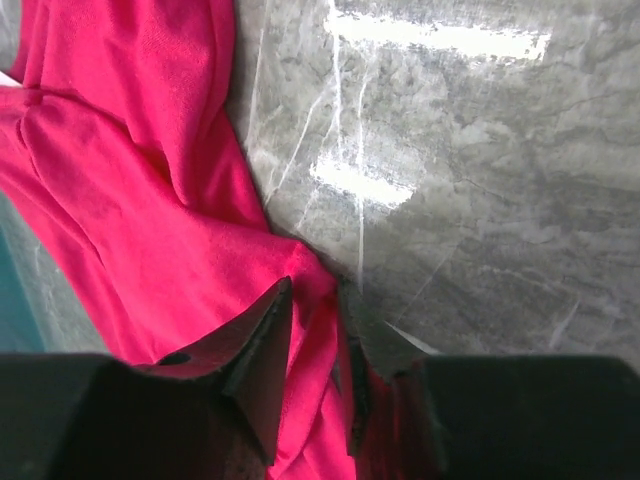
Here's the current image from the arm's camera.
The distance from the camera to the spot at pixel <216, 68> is 13.3 centimetres.
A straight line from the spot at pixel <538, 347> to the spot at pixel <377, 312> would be 5.4 centimetres long.
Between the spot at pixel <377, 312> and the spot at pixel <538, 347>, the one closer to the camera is the spot at pixel <538, 347>.
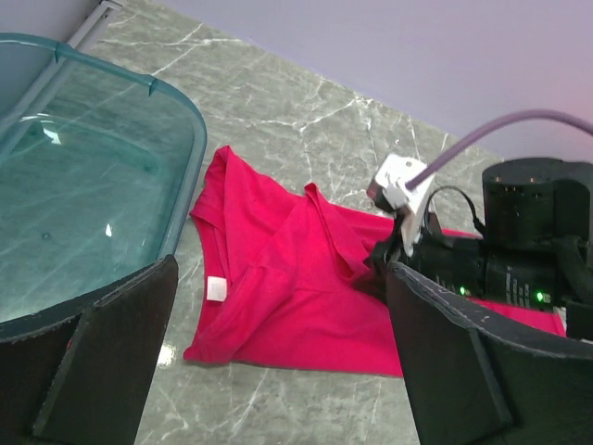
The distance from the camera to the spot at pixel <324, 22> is 59.0 centimetres.
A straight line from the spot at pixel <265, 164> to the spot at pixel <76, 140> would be 23.7 centimetres long.
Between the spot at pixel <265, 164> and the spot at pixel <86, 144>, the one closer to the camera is the spot at pixel <86, 144>.
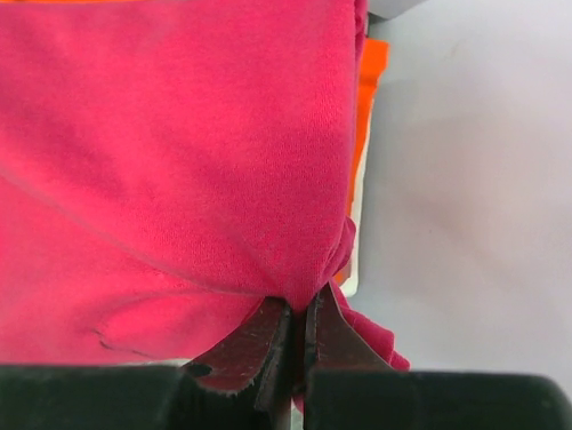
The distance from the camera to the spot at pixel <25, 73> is 18.2 centimetres.
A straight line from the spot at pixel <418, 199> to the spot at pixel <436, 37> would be 15.2 centimetres long.
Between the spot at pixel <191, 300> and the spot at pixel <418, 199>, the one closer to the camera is the spot at pixel <191, 300>.
